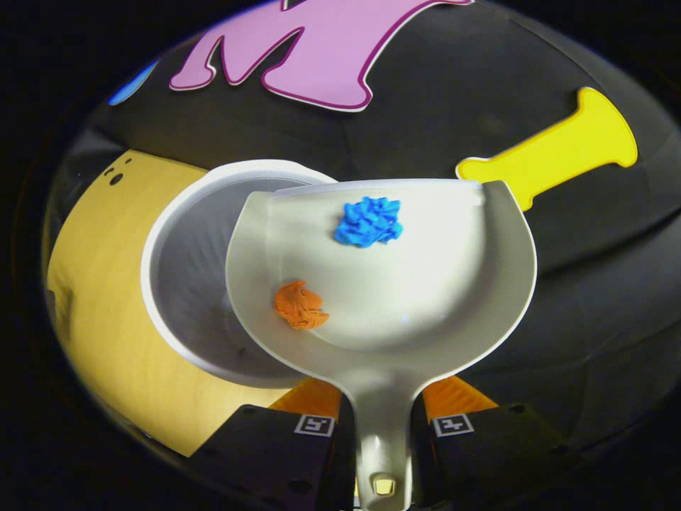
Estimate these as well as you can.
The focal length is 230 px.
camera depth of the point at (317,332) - 15 cm
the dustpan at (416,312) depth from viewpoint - 14 cm
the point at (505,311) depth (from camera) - 11 cm
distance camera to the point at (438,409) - 7 cm
